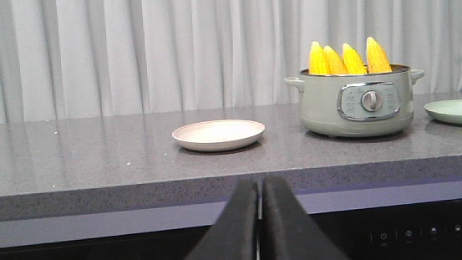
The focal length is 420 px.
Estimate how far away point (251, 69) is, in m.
1.297
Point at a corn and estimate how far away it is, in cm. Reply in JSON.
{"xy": [376, 56], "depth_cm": 94.2}
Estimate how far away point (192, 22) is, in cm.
124.2
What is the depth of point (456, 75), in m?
1.375
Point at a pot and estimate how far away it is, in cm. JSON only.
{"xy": [370, 104], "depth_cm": 78.9}
